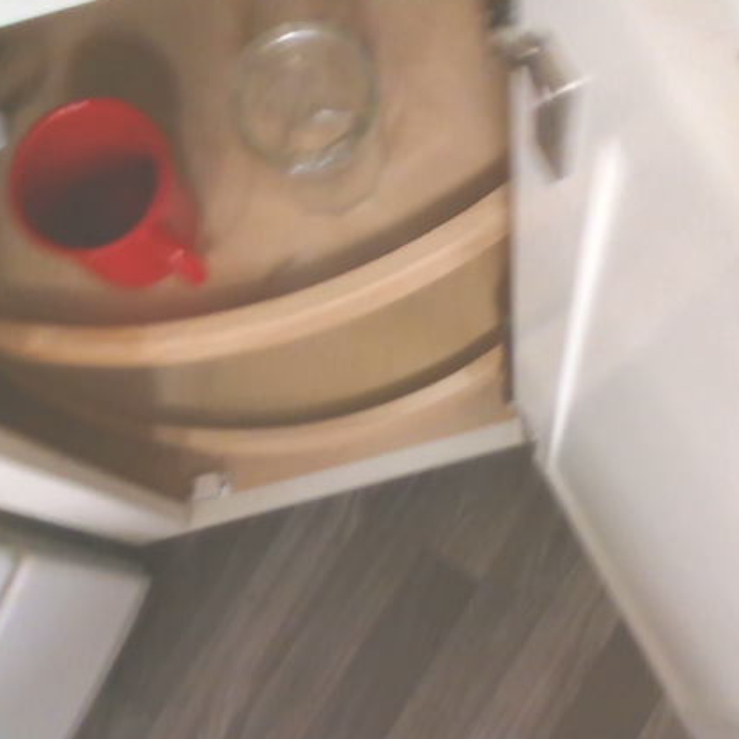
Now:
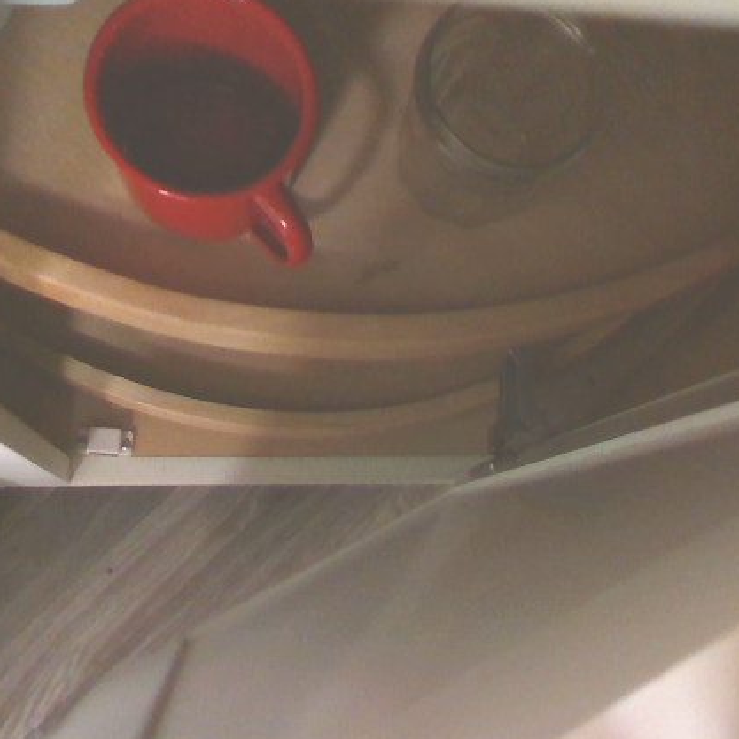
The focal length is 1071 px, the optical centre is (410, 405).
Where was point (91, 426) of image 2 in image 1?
[193, 477]
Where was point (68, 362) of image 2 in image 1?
[156, 429]
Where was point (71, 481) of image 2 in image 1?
[191, 524]
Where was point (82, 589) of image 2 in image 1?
[233, 617]
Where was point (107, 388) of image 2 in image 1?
[189, 441]
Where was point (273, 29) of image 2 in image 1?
[130, 119]
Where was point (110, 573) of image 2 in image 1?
[252, 599]
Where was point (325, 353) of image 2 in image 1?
[248, 343]
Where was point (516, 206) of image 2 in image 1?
[365, 190]
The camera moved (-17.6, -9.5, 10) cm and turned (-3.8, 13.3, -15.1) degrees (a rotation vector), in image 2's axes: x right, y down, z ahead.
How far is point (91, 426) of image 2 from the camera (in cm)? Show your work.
Match in image 1: (193, 477)
Lens distortion: small
With the camera's turn undone = (193, 477) rotated by (3.8, -13.3, 15.1) degrees = (-84, 311)
Parallax in x = -84 - 91 = -175 px
Pixels from centre = -84 - 410 = -494 px
Depth = (focal length * move right - pixels from centre * move ahead) / parallax = (1071 * (-17.6) - (-494) * 10) / (-175) = (-18849.6 - (-4940)) / (-175) = -13909.6 / (-175) = 79.5 cm
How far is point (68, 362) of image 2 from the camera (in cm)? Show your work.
Match in image 1: (156, 429)
Lens distortion: small
With the camera's turn undone = (156, 429) rotated by (3.8, -13.3, 15.1) degrees = (-113, 250)
Parallax in x = -113 - 68 = -181 px
Pixels from centre = -113 - 410 = -523 px
Depth = (focal length * move right - pixels from centre * move ahead) / parallax = (1071 * (-17.6) - (-523) * 10) / (-181) = (-18849.6 - (-5230)) / (-181) = -13619.6 / (-181) = 75.2 cm
